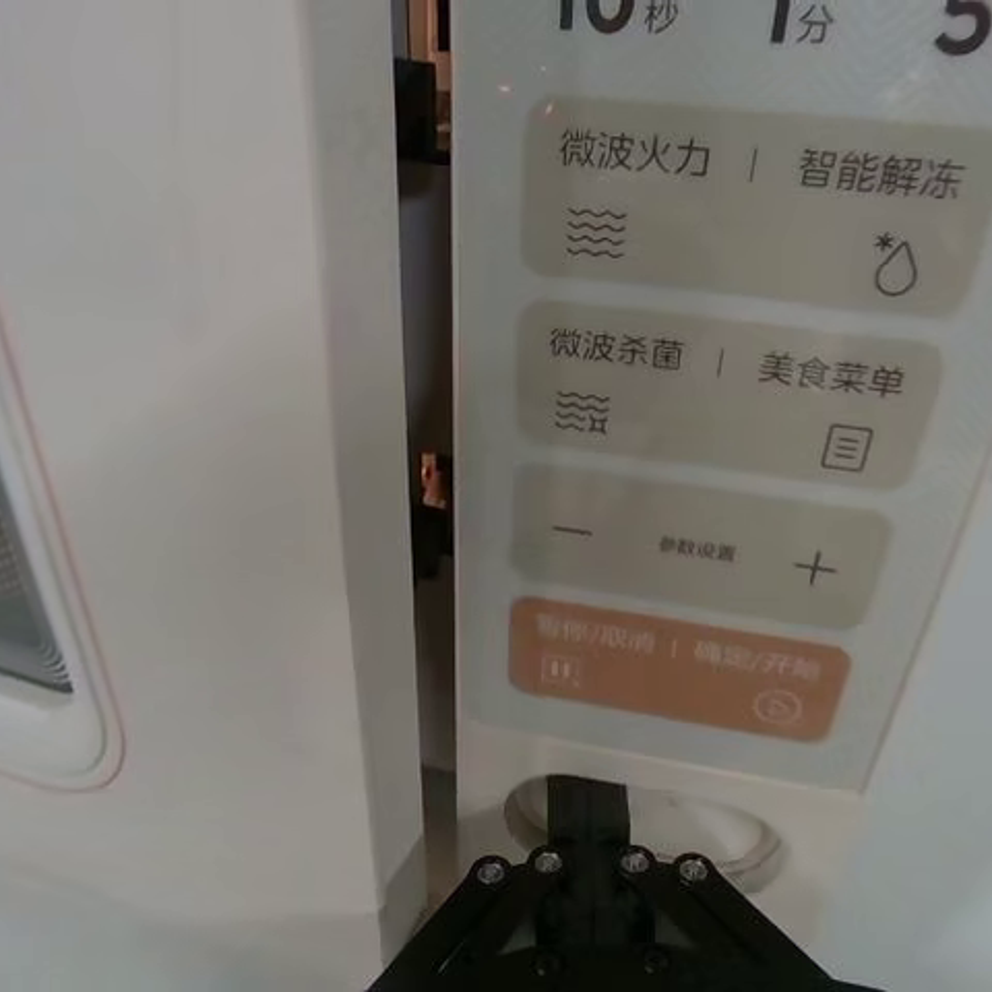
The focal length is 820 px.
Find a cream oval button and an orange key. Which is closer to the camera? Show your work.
Cream oval button: at (742, 846), depth ≈ 16.4 cm
Orange key: at (670, 668), depth ≈ 14.3 cm
Comparison: 14.3 < 16.4
Closer: orange key
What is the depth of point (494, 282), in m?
0.114
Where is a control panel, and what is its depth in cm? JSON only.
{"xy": [714, 373], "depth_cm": 11.4}
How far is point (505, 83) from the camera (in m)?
0.101
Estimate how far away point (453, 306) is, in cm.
11.7
